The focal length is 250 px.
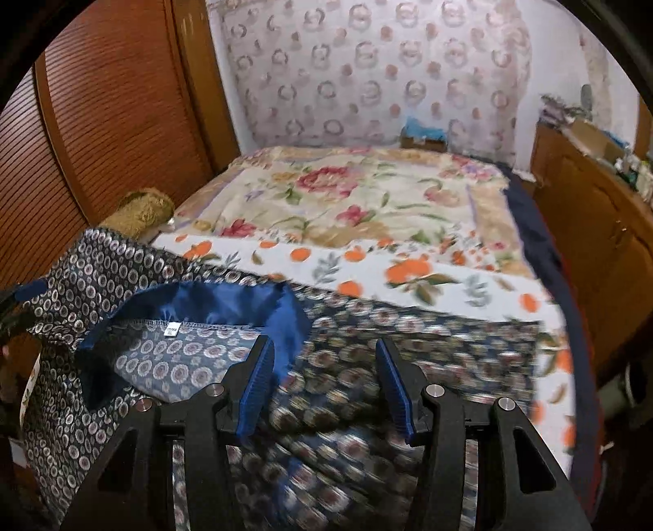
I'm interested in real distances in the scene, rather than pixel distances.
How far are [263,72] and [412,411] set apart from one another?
217.0 centimetres

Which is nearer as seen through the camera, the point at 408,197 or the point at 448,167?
the point at 408,197

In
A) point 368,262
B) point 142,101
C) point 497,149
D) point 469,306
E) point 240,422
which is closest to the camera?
point 240,422

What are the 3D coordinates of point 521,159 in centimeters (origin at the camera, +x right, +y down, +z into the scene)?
(144.0, -87.7, 127.1)

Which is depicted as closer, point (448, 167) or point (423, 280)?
point (423, 280)

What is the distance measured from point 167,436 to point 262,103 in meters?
2.187

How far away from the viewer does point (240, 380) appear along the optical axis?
0.086 m

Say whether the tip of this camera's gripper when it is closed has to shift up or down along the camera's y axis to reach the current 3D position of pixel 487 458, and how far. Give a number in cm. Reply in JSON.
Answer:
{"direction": "down", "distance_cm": 2.0}

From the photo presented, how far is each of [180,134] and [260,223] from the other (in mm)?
685

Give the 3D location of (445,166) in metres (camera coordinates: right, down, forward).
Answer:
(0.526, -0.488, 0.930)

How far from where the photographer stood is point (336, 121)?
1622 millimetres

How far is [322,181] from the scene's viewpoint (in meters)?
0.898

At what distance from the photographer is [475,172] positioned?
2.904ft

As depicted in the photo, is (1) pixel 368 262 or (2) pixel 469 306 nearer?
(2) pixel 469 306

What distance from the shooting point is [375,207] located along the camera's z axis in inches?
29.04

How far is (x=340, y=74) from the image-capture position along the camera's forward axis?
1.328 metres

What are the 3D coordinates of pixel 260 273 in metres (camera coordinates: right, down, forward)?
(-0.073, -0.006, 0.283)

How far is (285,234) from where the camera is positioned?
27.28 inches

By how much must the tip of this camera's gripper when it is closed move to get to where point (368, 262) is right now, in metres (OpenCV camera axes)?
(0.048, -0.055, 0.147)

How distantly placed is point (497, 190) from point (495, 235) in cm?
35.0

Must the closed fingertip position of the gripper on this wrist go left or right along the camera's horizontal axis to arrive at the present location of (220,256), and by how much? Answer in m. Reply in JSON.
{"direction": "left", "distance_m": 0.137}

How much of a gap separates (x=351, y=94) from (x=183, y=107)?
3.768ft

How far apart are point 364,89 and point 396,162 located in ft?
2.947

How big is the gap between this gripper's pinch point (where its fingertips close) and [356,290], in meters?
0.127

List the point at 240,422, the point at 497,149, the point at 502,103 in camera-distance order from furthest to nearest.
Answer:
the point at 497,149 > the point at 502,103 > the point at 240,422

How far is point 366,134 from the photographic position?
5.351 ft

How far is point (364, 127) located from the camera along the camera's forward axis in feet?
5.224
